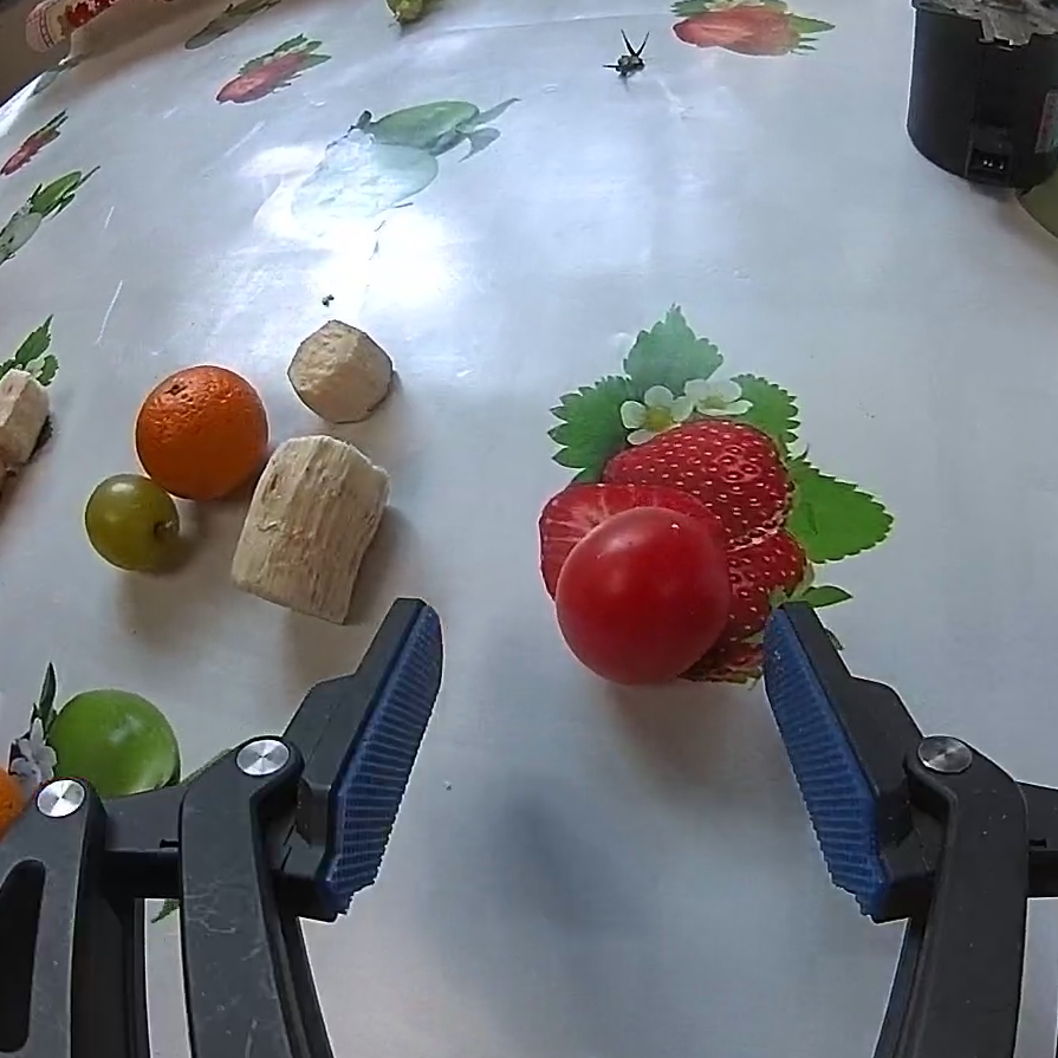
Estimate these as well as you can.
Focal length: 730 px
<question>In the camera image, the red tomato @ (642, 592) is present on which side of the green fruit @ (117, 741): left or right?
A: right
B: left</question>
<answer>A: right</answer>
<question>With y growing downward, would a filter keeping objects whose y is greater than the y of the orange @ (202, 442) keep the green fruit @ (117, 741)?
A: yes
B: no</question>
<answer>A: yes</answer>
<question>Tallying items from right to left across the image, does the orange @ (202, 442) get tallied before the red tomato @ (642, 592)?
A: yes
B: no</question>
<answer>B: no</answer>
<question>To bring the green fruit @ (117, 741) to the middle of the view, should the viewport pan right or left?
A: left
B: right</question>
<answer>A: left</answer>
